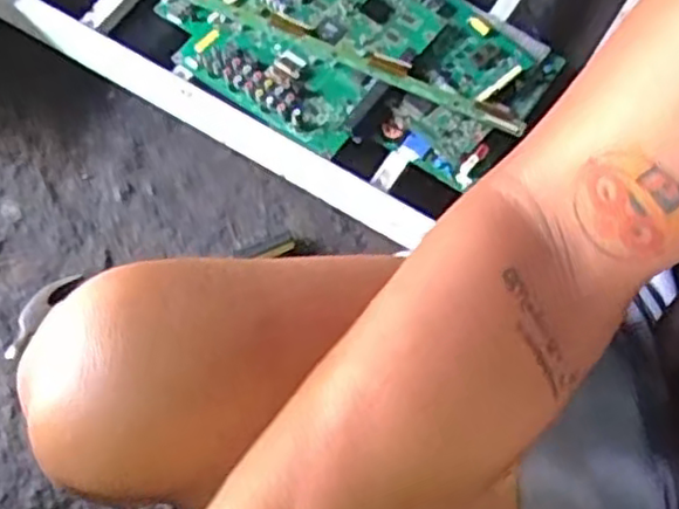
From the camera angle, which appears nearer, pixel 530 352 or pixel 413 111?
pixel 530 352

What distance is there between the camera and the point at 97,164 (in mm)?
869

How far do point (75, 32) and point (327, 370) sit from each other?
0.687 meters

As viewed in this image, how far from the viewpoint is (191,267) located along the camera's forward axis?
1.098 feet

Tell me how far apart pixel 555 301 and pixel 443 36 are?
61.4 cm

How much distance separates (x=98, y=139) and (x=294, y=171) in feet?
0.752

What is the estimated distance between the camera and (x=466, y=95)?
0.834 m

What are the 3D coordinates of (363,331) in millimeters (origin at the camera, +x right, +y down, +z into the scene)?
(9, 30, 295)

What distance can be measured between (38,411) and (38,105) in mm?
651

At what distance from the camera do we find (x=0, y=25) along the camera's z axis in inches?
35.55

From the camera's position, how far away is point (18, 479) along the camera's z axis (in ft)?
2.328

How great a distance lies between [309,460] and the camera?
10.08 inches

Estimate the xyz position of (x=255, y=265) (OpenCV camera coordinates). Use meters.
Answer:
(-0.037, 0.006, 0.346)

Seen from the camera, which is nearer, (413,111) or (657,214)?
(657,214)

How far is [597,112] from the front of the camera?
28.6 cm

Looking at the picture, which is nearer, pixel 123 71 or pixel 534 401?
pixel 534 401

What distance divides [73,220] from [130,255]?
69mm

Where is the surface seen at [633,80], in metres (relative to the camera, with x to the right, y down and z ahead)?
(0.100, -0.058, 0.277)

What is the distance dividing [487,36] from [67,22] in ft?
1.437

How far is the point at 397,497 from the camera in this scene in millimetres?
251

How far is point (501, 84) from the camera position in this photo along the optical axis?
842 millimetres
